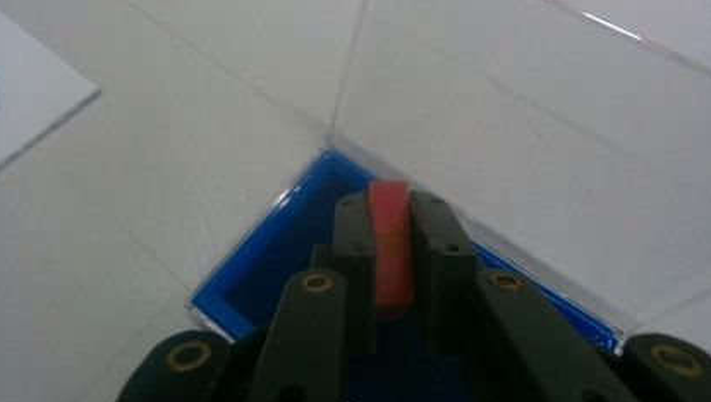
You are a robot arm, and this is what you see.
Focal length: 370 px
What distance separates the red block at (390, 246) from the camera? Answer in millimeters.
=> About 96 mm.
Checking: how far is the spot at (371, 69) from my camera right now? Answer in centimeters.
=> About 20.3 cm.
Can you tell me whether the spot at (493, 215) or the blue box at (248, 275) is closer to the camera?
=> The blue box at (248, 275).
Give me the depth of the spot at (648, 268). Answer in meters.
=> About 0.161 m.
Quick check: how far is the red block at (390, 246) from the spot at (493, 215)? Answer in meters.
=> About 0.091 m.
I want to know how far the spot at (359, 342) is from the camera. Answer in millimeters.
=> About 80 mm.
